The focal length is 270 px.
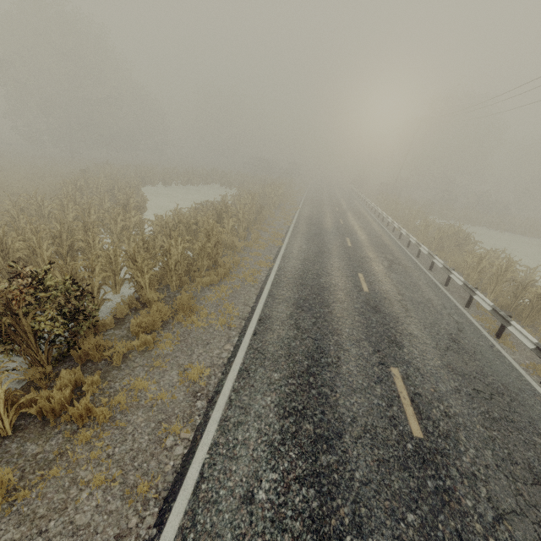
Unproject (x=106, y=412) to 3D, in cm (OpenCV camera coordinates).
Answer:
(-286, 246, 471)

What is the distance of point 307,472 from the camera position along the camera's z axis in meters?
4.11

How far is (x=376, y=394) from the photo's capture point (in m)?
5.65

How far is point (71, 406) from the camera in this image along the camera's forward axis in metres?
4.88

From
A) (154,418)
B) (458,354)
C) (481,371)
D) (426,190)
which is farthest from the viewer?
(426,190)

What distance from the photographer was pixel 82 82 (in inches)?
1284

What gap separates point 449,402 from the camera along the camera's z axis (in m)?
5.70

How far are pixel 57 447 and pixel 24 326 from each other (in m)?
2.37

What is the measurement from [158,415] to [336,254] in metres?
11.1

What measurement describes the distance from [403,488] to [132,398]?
4837 millimetres

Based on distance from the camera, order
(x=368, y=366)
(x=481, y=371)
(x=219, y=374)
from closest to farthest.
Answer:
(x=219, y=374) < (x=368, y=366) < (x=481, y=371)

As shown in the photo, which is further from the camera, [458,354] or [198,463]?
[458,354]

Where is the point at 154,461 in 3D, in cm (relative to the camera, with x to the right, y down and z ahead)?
(-181, 298, 420)

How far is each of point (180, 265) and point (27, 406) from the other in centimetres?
575

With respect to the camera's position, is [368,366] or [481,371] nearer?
[368,366]

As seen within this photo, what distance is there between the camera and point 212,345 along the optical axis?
22.4 ft

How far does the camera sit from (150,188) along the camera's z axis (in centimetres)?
2936

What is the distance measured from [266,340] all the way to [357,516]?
12.7 feet

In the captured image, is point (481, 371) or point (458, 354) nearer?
point (481, 371)
